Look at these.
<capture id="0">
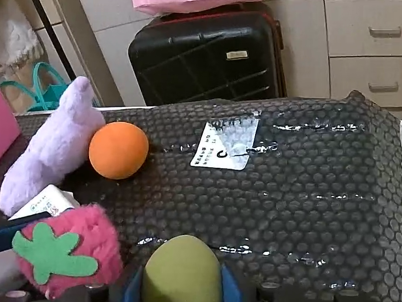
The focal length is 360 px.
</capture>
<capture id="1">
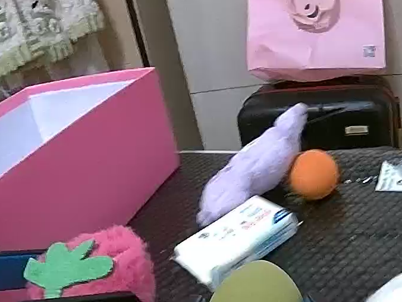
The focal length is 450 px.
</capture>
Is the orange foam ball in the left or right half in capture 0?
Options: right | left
left
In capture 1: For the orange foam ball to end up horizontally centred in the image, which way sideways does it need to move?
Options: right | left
left
